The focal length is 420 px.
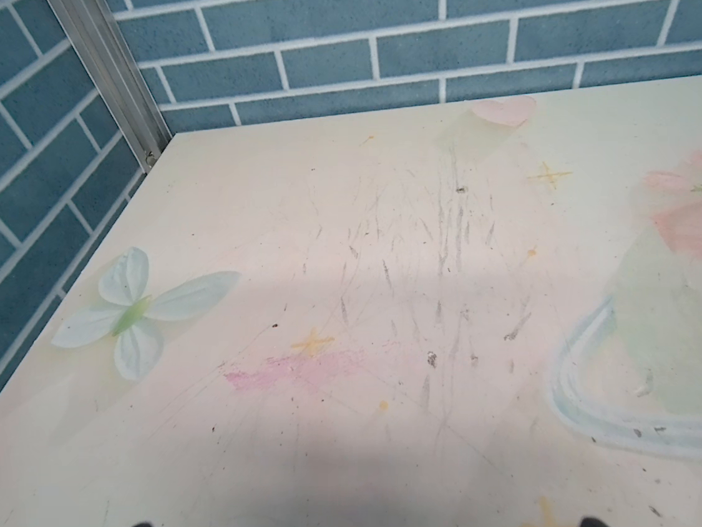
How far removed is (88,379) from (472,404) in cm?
21.6

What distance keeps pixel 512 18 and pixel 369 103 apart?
0.15 metres

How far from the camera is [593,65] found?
0.40 metres

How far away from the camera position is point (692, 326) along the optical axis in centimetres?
19.9

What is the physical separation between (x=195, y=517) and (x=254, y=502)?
27 mm

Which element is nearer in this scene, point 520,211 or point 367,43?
point 520,211

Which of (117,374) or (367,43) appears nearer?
(117,374)

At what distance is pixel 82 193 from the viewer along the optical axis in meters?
0.40

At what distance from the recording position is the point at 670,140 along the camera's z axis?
0.30 m

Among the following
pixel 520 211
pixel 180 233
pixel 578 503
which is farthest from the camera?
pixel 180 233

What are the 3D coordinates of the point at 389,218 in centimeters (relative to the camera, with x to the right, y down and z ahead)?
(2.7, -2.7, 29.7)

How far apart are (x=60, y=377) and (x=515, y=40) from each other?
1.407 ft

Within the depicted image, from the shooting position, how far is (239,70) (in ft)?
1.44

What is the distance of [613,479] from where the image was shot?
15.9cm

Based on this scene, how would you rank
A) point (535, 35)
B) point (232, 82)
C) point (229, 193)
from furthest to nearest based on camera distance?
point (232, 82), point (535, 35), point (229, 193)

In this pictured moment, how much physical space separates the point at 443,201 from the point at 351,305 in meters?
0.10

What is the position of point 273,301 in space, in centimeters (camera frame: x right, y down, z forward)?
(-4.8, 2.3, 26.2)

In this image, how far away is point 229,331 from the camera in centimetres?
25.1

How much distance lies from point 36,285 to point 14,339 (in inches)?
1.70

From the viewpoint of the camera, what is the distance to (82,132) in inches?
15.91

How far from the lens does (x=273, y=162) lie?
0.37 m

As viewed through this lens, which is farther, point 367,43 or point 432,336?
point 367,43

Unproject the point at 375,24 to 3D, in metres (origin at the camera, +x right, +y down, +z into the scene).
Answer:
(0.022, -0.200, 0.395)
